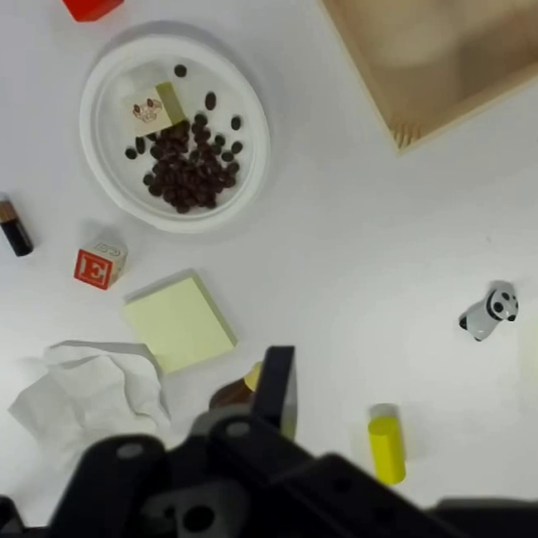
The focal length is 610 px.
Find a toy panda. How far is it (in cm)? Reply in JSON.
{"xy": [488, 314], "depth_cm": 52.4}
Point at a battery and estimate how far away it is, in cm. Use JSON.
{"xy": [12, 228], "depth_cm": 52.5}
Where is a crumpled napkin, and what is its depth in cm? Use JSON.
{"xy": [90, 393], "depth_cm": 60.3}
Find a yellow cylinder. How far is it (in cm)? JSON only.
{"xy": [386, 451], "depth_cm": 56.8}
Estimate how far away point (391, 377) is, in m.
0.57
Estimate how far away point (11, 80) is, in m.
0.48
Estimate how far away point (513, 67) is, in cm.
43.2
